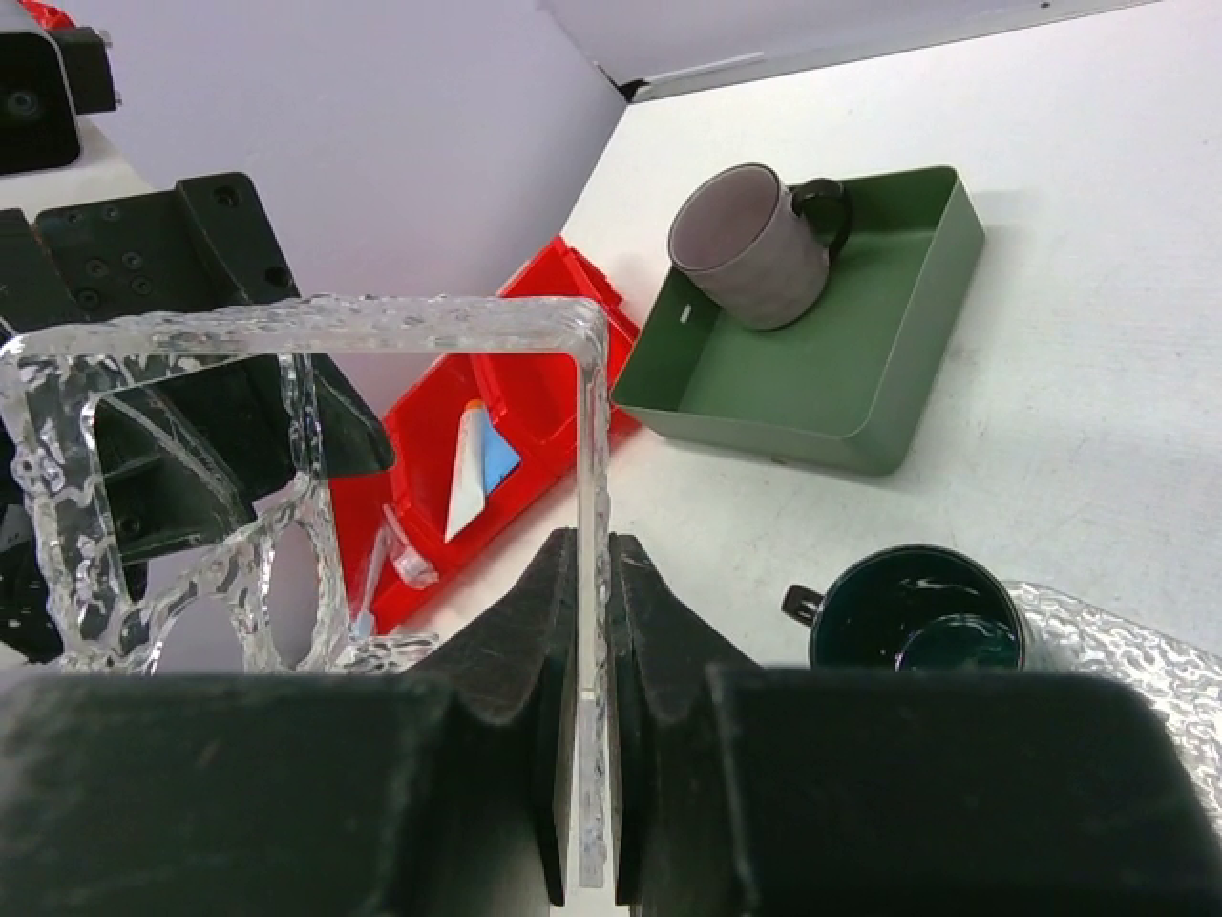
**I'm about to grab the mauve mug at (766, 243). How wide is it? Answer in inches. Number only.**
4.4

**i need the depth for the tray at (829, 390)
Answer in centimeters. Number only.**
49.8

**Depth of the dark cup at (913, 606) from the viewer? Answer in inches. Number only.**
14.5

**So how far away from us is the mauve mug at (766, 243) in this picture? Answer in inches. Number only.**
19.1

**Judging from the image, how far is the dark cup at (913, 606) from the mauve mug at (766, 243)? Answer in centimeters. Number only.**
24.5

